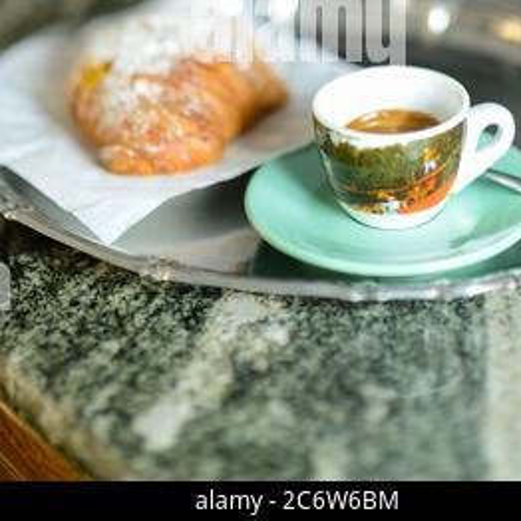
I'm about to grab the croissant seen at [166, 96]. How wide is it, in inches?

Just about 2.7 inches.

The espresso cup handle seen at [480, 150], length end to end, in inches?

It comes to about 1.5 inches.

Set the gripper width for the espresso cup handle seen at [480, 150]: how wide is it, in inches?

Probably around 0.7 inches.

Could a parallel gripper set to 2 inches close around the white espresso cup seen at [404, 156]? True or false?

False.

